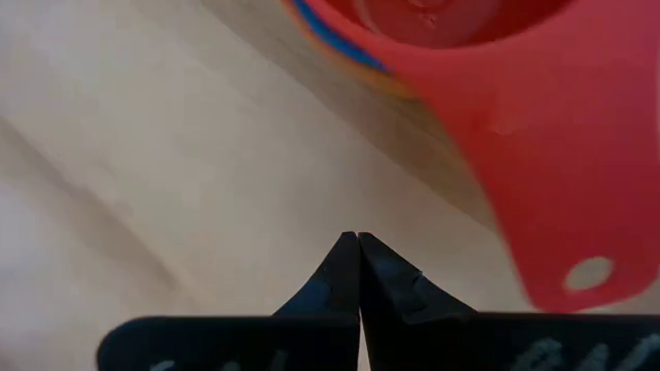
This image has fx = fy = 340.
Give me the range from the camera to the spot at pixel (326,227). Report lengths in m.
about 0.141 m
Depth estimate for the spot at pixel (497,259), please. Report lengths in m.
about 0.126 m
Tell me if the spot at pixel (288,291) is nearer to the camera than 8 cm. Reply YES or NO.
NO
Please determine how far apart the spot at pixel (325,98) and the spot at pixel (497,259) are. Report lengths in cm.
about 9.2 cm
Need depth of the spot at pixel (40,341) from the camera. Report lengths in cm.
about 19.0 cm
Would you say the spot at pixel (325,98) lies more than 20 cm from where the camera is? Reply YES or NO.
NO
